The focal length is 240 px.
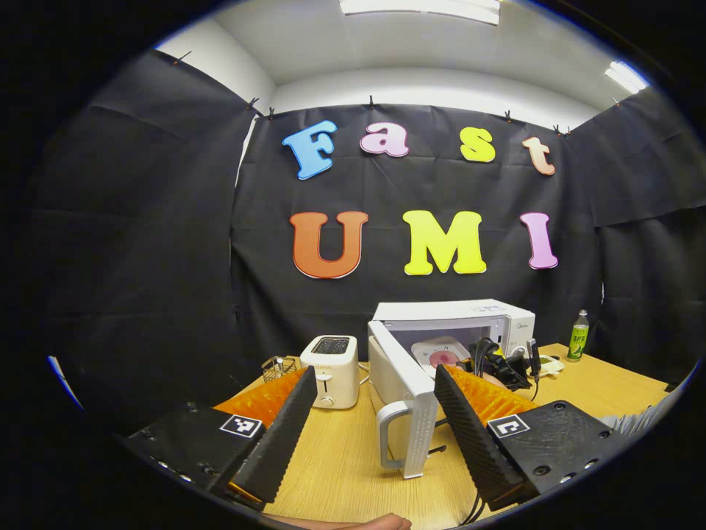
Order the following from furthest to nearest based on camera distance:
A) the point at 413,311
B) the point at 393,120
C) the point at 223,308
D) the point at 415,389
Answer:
the point at 393,120 > the point at 223,308 > the point at 413,311 > the point at 415,389

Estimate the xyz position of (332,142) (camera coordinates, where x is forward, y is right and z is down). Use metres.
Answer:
(1.004, -0.116, -0.675)

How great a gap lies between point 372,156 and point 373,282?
0.65 m

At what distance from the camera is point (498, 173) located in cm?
88.5

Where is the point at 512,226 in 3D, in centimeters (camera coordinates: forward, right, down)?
(85.8, 69.9, -20.0)

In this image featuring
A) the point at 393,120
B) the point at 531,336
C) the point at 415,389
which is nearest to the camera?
the point at 415,389

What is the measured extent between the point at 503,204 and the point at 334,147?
33.21 inches

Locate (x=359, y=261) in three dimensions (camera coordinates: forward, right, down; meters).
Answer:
(0.936, 0.024, -0.015)

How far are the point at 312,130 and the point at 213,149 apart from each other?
508 mm

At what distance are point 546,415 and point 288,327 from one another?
962 mm

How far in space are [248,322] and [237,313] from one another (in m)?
0.06

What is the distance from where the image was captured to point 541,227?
81.9 centimetres

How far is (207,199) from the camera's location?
770 millimetres

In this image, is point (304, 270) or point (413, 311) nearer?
point (413, 311)

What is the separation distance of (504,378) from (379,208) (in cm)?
83.2

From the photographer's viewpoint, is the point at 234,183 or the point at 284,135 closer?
the point at 234,183

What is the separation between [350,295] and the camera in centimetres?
92.5

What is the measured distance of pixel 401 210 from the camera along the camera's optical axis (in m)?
0.94

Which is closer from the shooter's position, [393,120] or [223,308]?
[223,308]

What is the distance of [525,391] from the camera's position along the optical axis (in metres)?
0.42

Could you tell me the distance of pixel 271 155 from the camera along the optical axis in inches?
39.09

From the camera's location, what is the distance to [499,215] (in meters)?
0.87

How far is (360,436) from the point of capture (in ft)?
1.18
